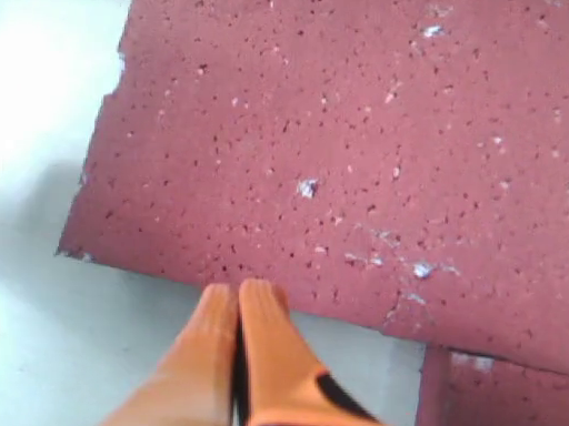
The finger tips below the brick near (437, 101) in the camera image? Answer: yes
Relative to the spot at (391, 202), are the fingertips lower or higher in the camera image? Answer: lower
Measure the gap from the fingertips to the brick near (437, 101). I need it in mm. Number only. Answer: 103
